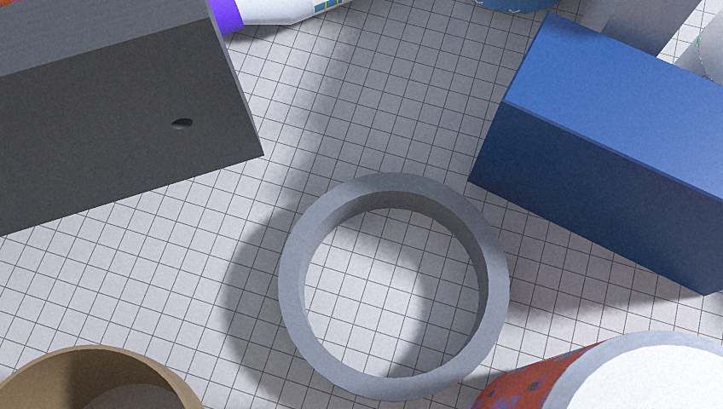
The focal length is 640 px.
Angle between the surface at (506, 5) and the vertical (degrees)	0
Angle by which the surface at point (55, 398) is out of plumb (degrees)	15
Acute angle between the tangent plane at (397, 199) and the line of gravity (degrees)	0
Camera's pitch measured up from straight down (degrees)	18
